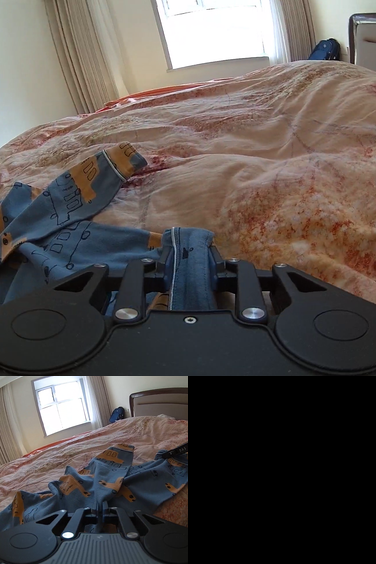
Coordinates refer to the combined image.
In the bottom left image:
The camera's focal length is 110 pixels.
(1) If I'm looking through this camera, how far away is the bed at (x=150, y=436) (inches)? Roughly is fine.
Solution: 18in
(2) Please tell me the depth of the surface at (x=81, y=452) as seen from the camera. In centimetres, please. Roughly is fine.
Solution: 45cm
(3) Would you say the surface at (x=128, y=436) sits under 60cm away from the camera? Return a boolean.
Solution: true
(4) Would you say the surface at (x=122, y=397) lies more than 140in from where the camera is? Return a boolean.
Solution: false
